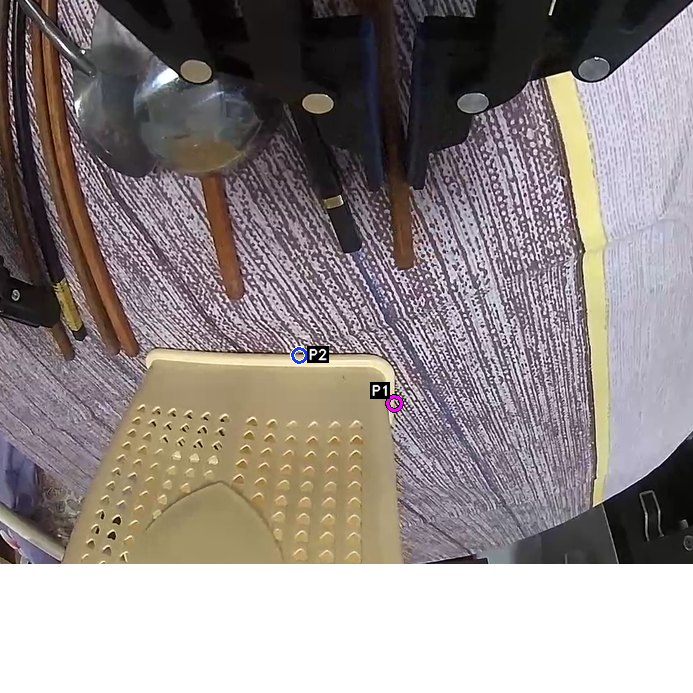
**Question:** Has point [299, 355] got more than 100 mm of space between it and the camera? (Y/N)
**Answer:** Y

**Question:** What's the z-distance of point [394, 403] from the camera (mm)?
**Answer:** about 204 mm

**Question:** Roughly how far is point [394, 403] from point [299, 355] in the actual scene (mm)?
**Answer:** about 61 mm

